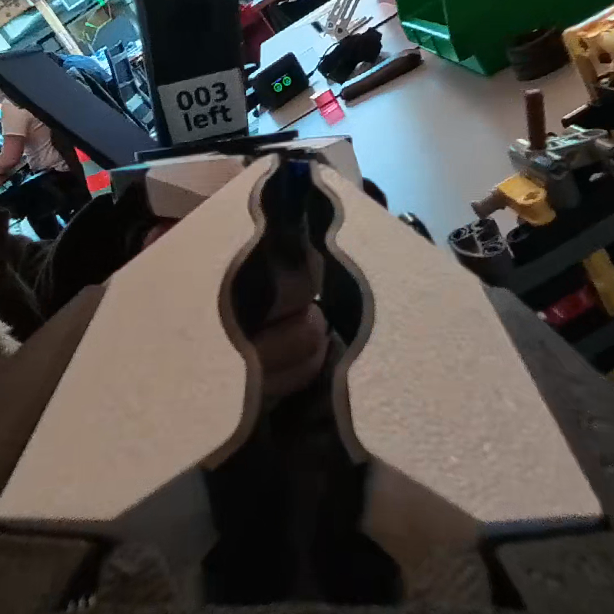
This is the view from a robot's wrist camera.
the spot at (31, 80) / the spot at (197, 359) distance (m) = 1.254
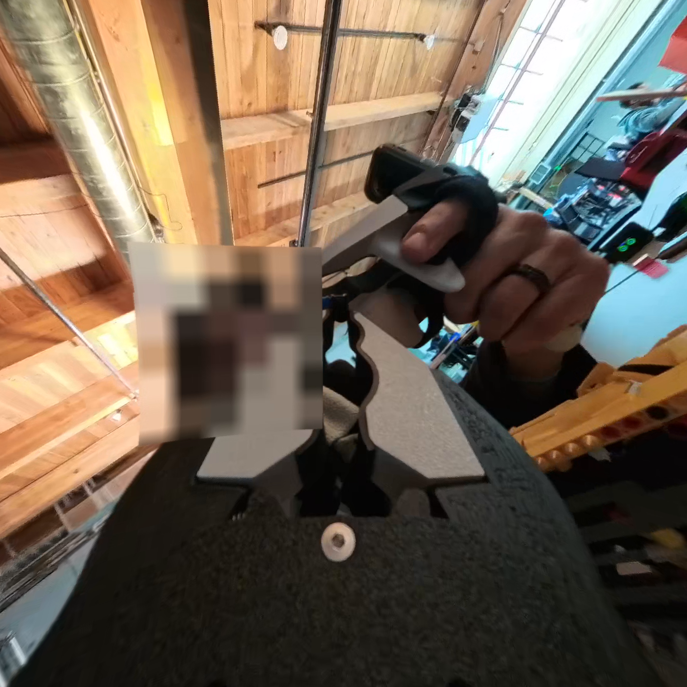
the spot at (487, 282) / the spot at (221, 204) distance (m) = 2.459
